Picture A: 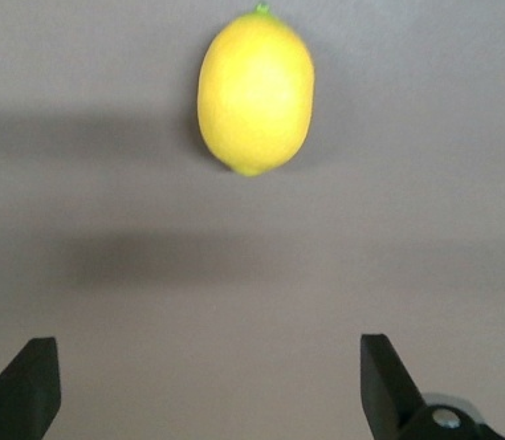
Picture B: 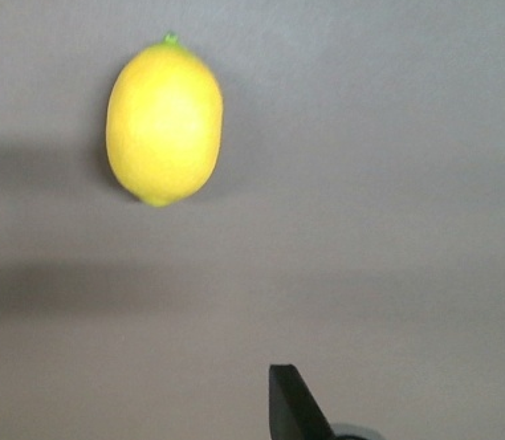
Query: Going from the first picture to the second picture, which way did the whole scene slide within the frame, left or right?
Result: left
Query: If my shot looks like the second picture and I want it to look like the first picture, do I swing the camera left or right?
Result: left
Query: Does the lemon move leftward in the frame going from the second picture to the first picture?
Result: no
